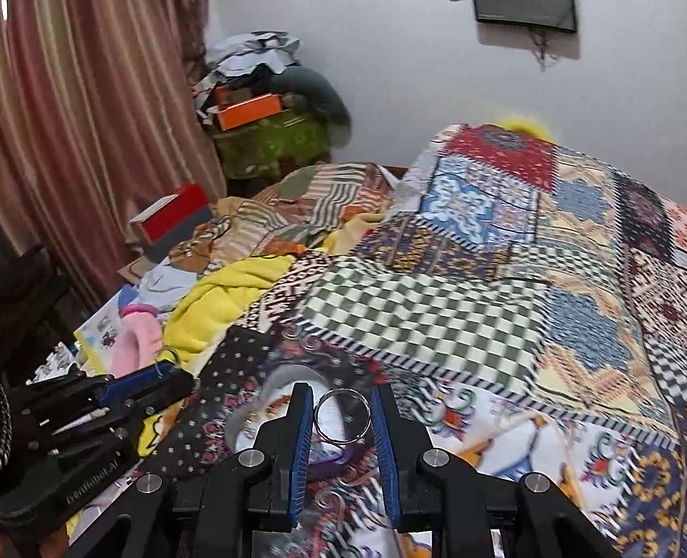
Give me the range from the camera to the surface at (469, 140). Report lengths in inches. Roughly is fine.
25 inches.
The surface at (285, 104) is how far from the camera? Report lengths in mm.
1396 millimeters.
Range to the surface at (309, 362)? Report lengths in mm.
314 millimeters.
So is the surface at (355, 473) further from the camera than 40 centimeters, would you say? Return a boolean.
False
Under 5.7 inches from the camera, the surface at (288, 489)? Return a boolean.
True
